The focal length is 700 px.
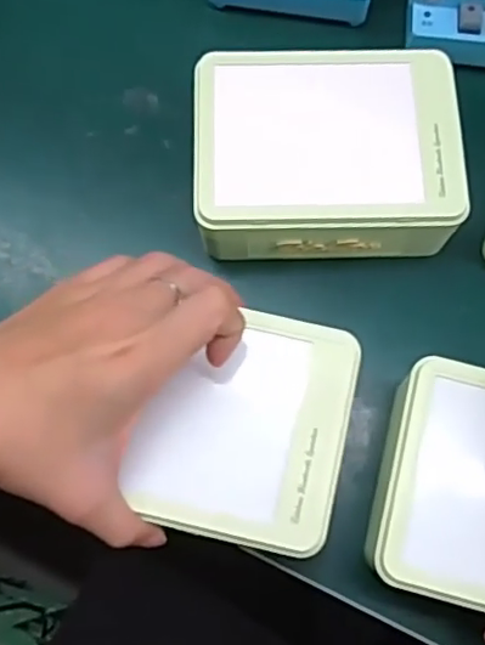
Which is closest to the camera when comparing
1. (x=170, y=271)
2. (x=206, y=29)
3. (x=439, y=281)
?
(x=170, y=271)

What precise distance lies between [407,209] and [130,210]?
0.163m

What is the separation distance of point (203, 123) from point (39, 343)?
5.93 inches

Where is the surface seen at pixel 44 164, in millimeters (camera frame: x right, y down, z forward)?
(-118, -95, 418)

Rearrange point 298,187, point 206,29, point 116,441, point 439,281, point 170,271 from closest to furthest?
point 116,441
point 170,271
point 298,187
point 439,281
point 206,29

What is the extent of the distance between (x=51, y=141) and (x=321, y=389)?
0.758 ft

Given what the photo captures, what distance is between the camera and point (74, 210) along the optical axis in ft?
1.361

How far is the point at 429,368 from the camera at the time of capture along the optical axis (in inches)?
12.70

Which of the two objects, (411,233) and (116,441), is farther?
(411,233)

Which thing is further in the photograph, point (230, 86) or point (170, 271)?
point (230, 86)

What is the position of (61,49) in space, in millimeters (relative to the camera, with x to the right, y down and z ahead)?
(-114, -173, 436)

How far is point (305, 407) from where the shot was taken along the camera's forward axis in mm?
320

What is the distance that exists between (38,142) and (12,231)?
0.058 meters

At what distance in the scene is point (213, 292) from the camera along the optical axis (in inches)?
11.37

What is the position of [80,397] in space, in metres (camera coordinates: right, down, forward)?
(-0.063, 0.029, 0.278)

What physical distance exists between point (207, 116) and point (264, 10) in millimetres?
121

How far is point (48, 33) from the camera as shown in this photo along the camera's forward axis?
439 millimetres

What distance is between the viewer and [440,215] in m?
0.348

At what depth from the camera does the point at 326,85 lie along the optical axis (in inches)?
14.66

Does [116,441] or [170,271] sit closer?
[116,441]

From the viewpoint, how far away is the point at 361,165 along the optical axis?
1.177 ft

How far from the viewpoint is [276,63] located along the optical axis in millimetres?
375

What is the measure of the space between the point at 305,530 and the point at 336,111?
0.705ft
